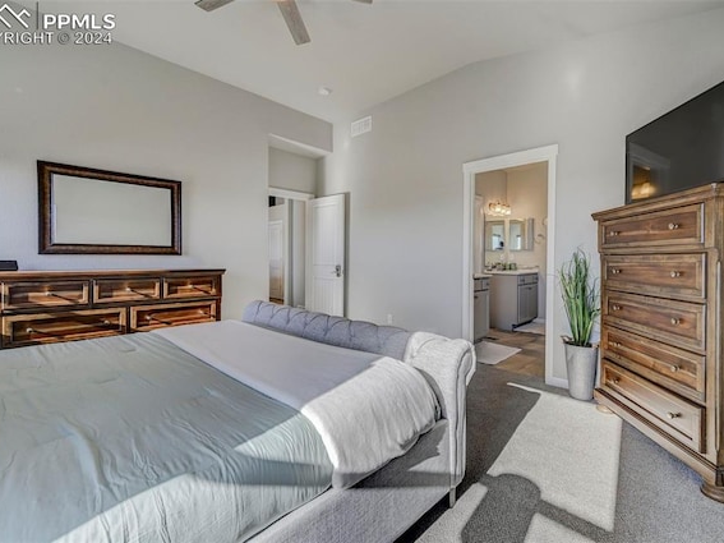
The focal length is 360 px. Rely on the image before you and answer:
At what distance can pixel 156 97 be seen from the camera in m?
3.61

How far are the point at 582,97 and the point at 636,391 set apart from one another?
2.40m

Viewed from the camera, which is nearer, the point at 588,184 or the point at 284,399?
the point at 284,399

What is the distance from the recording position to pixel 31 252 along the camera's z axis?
2.97 meters

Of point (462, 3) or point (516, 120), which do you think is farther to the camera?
point (516, 120)

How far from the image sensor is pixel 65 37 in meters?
3.09

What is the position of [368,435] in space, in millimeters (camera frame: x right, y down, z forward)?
(20, 521, 1137)

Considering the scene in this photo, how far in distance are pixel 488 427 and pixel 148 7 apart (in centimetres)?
410

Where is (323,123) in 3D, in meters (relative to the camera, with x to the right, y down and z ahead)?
(-0.56, -2.18, 5.27)

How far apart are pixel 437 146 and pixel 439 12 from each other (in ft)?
4.67

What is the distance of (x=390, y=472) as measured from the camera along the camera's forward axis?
50.0 inches

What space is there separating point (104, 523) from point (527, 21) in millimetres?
3836

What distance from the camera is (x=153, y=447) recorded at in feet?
2.91

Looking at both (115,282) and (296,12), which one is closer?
(296,12)

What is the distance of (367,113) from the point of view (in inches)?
193

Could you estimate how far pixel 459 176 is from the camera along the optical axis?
393cm

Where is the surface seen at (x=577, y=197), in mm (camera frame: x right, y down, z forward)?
(1876, -642, 3100)

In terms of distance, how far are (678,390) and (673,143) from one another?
1550 mm

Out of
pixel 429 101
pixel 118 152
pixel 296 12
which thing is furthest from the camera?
pixel 429 101

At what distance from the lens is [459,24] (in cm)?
304

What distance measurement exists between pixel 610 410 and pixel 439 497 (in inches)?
69.6

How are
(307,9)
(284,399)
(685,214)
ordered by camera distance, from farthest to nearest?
(307,9)
(685,214)
(284,399)

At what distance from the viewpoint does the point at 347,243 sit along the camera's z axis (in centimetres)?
521
